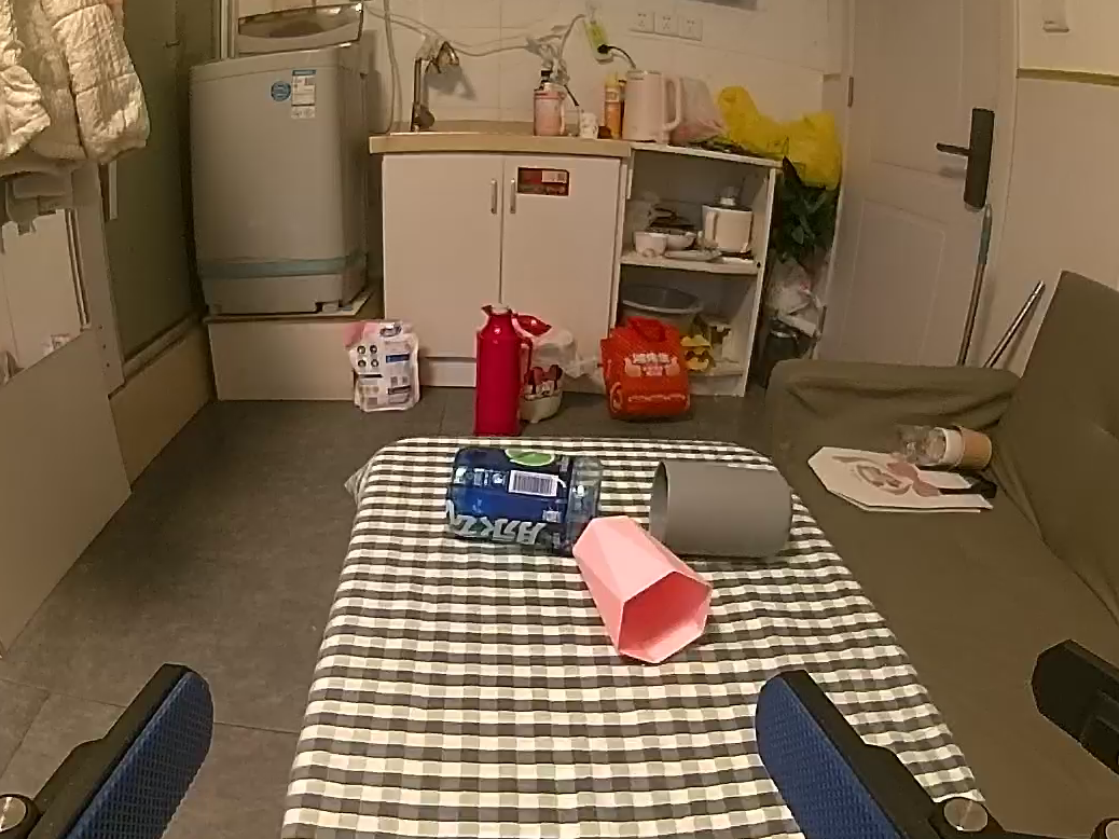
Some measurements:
How long would the blue can located at column 527, row 498 be if I held it up to a ruler? Answer: approx. 108 millimetres
What would you say the width of the blue can located at column 527, row 498 is? Answer: approx. 72 millimetres
Can you estimate how wide the pink cup actually is? Answer: approx. 61 millimetres
For my depth test, please say which of the pink cup and the blue can located at column 527, row 498 is the farther object. Answer: the blue can
Guess how far the grey cylinder is from the lens. Answer: approx. 463 millimetres
